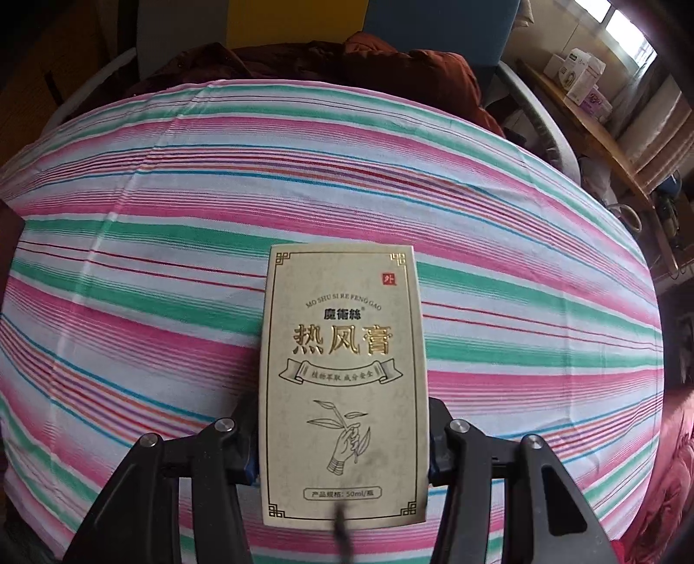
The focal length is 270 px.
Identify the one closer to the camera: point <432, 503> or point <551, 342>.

Point <432, 503> is nearer.

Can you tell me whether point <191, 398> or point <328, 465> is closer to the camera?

Point <328, 465> is closest.

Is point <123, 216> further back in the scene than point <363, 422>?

Yes

